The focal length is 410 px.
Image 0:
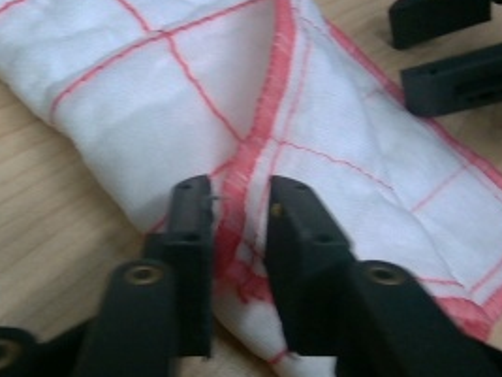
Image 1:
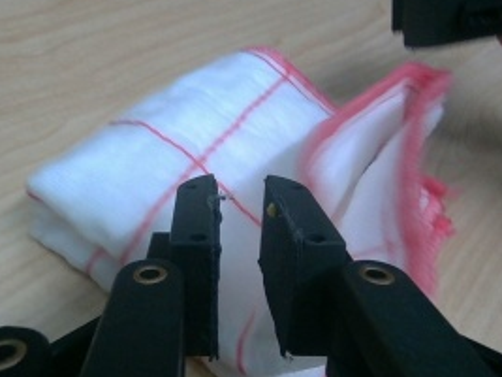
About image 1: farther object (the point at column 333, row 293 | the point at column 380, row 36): The point at column 380, row 36
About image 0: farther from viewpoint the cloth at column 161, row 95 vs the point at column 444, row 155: The point at column 444, row 155
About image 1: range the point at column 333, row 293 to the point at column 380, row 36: 28 centimetres
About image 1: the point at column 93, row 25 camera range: 22 centimetres
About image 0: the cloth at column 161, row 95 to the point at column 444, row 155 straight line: 12 centimetres
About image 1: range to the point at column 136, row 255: 12 centimetres
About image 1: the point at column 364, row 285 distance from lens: 7 centimetres
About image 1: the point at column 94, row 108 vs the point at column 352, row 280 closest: The point at column 352, row 280
